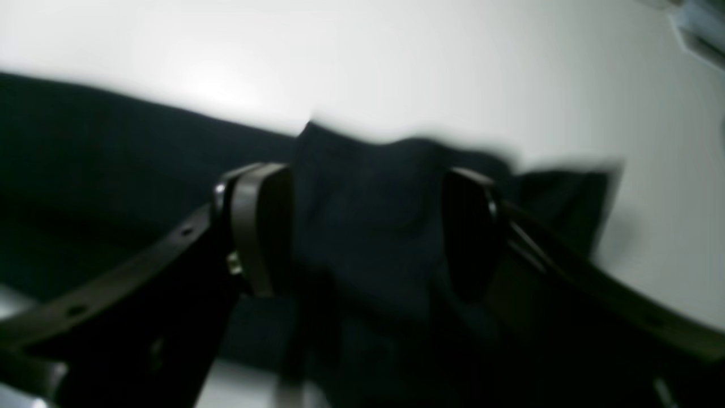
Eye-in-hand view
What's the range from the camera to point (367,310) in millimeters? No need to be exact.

Somewhere near 181 millimeters.

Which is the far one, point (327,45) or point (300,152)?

It's point (327,45).

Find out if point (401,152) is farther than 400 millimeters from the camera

no

